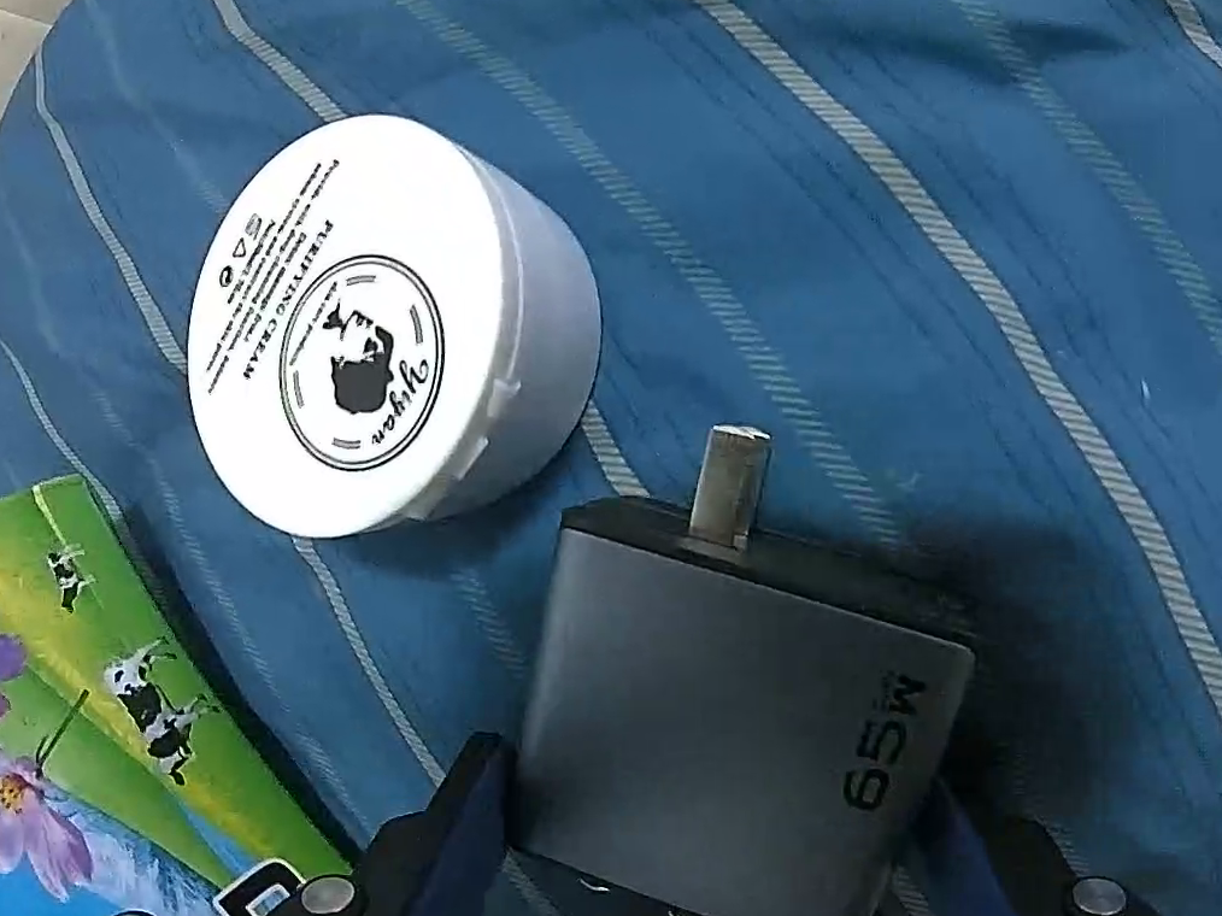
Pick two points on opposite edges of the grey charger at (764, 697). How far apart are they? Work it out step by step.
Physical size: about 5.7 cm
Endpoints: (546, 603), (938, 773)
Apparent size = sqrt((938 - 546)^2 + (773 - 603)^2) = 427 px
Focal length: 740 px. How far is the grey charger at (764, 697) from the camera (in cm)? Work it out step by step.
Depth = focal length * physical size / apparent size = 740 * 5.7 / 427 = 9.9 cm
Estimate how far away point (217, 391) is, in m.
0.12
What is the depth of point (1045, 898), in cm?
7.1
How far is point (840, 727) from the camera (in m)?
0.09
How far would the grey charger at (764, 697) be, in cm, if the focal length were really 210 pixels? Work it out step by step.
Depth = focal length * physical size / apparent size = 210 * 5.7 / 427 = 2.8 cm
